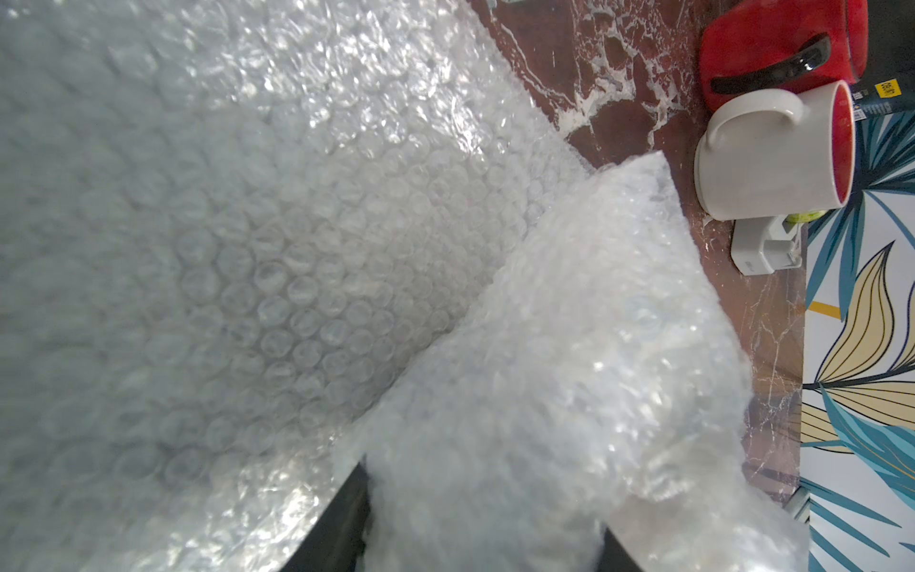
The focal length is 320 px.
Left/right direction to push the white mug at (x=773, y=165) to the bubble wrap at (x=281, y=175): left.
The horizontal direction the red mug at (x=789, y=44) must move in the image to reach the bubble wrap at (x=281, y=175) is left.
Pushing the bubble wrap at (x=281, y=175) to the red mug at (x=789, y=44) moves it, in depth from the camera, farther
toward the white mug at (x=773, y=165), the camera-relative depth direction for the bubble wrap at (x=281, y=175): farther
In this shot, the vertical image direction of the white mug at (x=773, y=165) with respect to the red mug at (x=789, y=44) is down.
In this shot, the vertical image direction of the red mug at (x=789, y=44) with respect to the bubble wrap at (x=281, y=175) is up.
